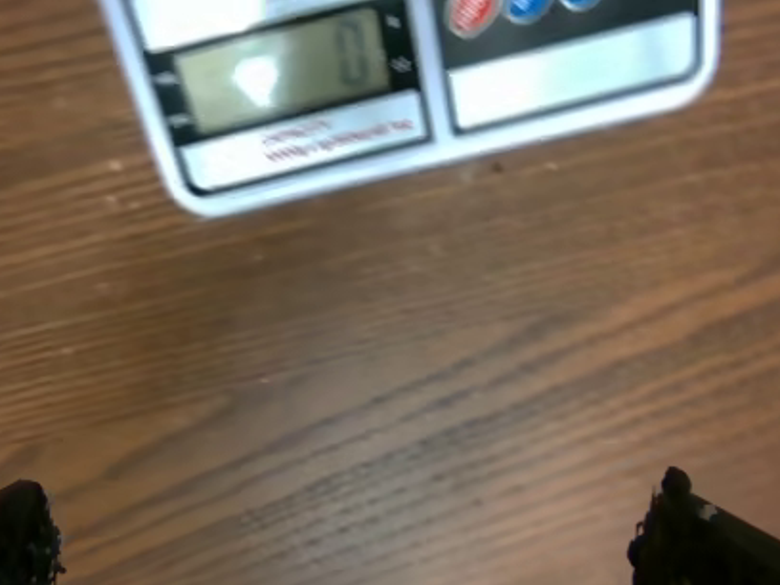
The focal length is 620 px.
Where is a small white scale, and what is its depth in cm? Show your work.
Location: (415, 60)
Edge pixels: (129, 86), (708, 86)
Span in the image = 708 - 129 = 579 px
Real span ≈ 15.3 cm
Depth = focal length · real span / span in the image = 620 · 15.3 / 579 = 16.4 cm
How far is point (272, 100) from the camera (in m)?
0.16
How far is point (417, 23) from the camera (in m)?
0.16
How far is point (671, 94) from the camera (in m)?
0.17
